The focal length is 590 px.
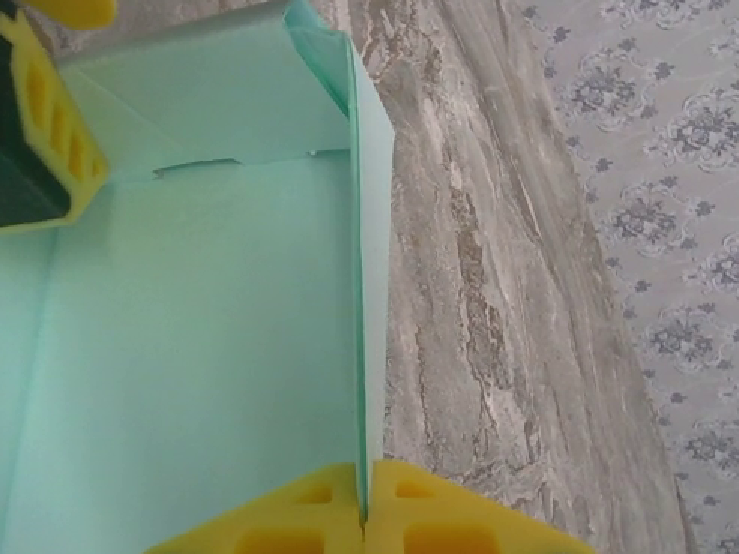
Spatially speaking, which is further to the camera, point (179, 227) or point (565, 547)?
point (179, 227)

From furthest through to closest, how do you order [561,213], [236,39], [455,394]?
[561,213]
[455,394]
[236,39]

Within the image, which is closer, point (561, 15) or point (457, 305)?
point (457, 305)

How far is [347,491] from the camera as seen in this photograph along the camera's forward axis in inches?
3.19

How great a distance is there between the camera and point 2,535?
14.4cm

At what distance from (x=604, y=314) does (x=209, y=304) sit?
1.391 feet

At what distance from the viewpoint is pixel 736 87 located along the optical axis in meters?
0.438

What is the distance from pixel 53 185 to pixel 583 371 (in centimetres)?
40.5

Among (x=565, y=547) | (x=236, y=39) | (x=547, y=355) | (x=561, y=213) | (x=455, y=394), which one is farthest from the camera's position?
(x=561, y=213)

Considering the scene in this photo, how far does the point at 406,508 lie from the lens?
7.6 cm

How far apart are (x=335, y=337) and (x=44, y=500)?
0.087 meters

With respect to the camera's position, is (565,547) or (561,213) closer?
(565,547)

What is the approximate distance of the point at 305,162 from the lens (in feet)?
0.441

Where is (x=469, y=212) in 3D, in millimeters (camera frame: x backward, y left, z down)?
(-352, -60, -39)

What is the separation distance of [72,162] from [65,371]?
0.184 ft

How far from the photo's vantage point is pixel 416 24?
1.132 feet

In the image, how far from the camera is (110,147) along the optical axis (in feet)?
0.446

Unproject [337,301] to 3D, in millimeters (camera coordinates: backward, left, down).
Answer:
(-128, 7, 5)

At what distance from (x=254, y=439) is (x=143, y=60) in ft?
0.269

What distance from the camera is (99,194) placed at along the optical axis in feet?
0.493

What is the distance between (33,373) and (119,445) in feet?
0.105

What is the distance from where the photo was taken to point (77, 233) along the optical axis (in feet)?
0.494

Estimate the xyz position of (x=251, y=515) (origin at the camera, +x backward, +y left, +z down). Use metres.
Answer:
(-0.074, 0.015, 0.030)
